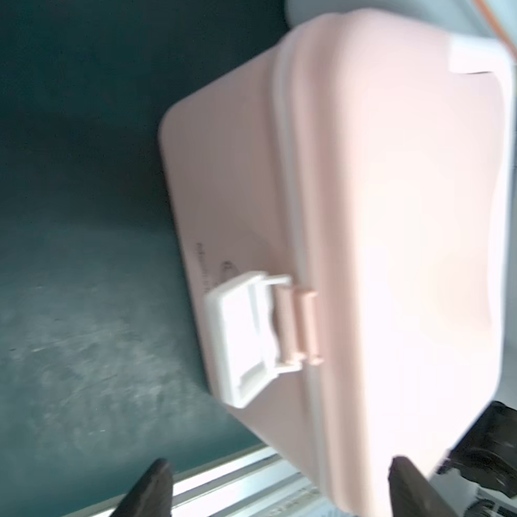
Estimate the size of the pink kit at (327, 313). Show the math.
True size: about 18.8 cm
Edge pixels: (318, 486), (343, 15)
Size in pixels = sqrt((343 - 318)^2 + (486 - 15)^2) = 472 px
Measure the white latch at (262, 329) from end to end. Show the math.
True size: about 4.3 cm
Edge pixels: (257, 271), (267, 384)
Size in pixels = sqrt((267 - 257)^2 + (384 - 271)^2) = 113 px
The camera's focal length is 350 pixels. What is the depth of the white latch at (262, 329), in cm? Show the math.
Depth = focal length * true size / size in pixels = 350 * 4.3 / 113 = 13.3 cm
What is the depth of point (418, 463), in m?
0.180
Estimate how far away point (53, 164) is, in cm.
18.8
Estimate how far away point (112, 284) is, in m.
0.216
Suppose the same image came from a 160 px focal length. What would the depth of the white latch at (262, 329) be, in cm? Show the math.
Depth = focal length * true size / size in pixels = 160 * 4.3 / 113 = 6.1 cm
